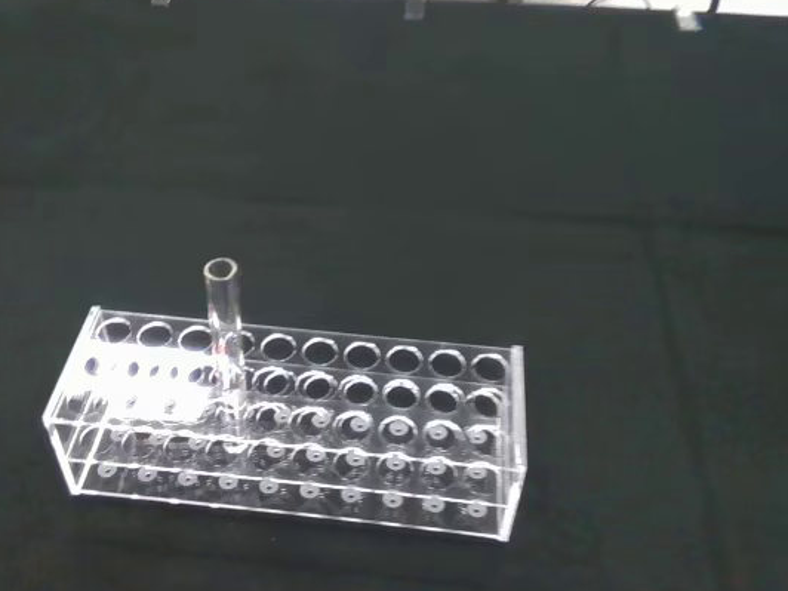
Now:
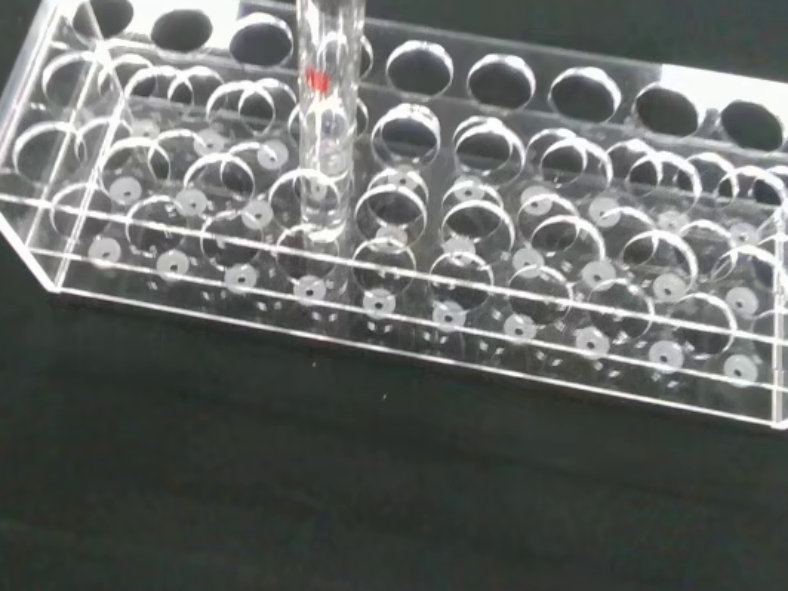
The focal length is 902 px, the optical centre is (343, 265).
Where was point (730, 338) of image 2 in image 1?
[471, 490]
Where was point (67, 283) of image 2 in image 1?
[85, 485]
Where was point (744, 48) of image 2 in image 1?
[481, 335]
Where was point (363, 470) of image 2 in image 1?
[260, 582]
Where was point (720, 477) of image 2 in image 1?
[470, 571]
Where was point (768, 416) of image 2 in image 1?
[496, 533]
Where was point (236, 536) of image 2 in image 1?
out of view
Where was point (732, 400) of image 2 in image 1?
[475, 525]
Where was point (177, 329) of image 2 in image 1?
[148, 510]
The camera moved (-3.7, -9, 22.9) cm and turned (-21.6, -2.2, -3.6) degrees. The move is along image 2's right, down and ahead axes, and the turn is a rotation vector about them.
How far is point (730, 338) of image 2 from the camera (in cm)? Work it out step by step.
Match in image 1: (471, 490)
Lens distortion: small
With the camera's turn undone = (471, 490) rotated by (21.6, 2.2, 3.6) degrees = (500, 154)
Parallax in x = 500 − 730 = -230 px
Pixels from centre = 500 − 343 = 157 px
Depth = (focal length × move right − pixels from centre × move ahead) ÷ parallax = (902 × (-3.7) − 157 × 22.9) ÷ (-230) = (-3337.4 − 3595.3) ÷ (-230) = -6932.7 ÷ (-230) = 30.1 cm
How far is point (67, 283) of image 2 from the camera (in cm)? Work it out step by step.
Match in image 1: (85, 485)
Lens distortion: small
With the camera's turn undone = (85, 485) rotated by (21.6, 2.2, 3.6) degrees = (124, 125)
Parallax in y = 125 − 283 = -158 px
Pixels from centre = 125 − 265 = -140 px
Depth = (focal length × move down − pixels from centre × move ahead) ÷ parallax = (902 × (-9) − (-140) × 22.9) ÷ (-158) = (-8118 − (-3206)) ÷ (-158) = -4912 ÷ (-158) = 31.1 cm
